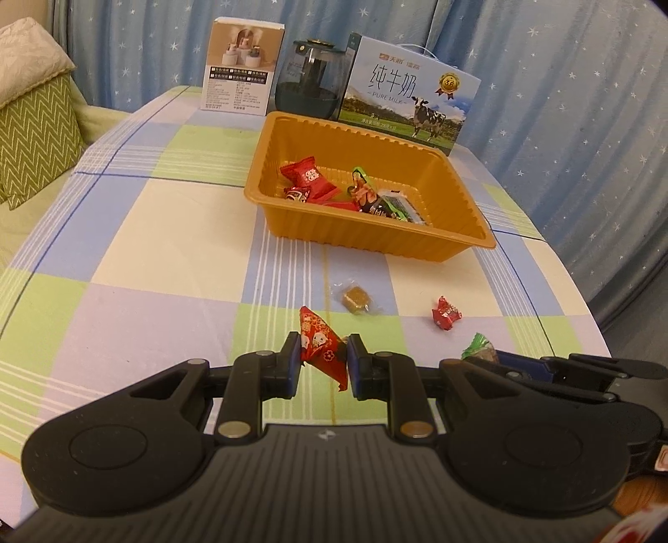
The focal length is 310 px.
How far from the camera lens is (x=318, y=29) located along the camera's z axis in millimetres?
691

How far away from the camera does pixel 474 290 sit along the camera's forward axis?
352 mm

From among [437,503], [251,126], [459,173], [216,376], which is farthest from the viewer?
[459,173]

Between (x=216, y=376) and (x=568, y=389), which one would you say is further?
(x=568, y=389)

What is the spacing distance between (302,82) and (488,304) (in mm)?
497

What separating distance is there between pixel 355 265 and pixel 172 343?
199 millimetres

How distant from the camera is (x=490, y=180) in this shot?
2.101ft

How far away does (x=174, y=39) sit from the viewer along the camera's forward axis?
2.402ft

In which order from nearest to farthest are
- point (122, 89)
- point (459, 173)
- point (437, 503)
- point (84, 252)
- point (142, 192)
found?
point (437, 503) → point (84, 252) → point (142, 192) → point (459, 173) → point (122, 89)

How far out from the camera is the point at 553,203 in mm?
878

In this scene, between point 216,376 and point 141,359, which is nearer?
point 216,376

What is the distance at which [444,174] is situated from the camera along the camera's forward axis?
1.388 feet

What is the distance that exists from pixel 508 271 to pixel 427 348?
0.726ft

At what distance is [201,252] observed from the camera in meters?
0.289

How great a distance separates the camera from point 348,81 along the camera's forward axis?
0.530 meters

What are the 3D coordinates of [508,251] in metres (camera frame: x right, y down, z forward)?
(0.295, -0.021, 0.440)

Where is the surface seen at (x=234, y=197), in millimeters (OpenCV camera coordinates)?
(-110, -80, 358)

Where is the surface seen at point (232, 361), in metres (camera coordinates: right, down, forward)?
(-0.072, 0.074, 0.223)

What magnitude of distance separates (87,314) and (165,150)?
286 mm

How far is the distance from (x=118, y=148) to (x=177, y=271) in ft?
0.910

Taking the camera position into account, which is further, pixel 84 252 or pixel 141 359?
pixel 84 252

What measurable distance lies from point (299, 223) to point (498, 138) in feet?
2.560

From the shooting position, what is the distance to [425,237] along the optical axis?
318mm
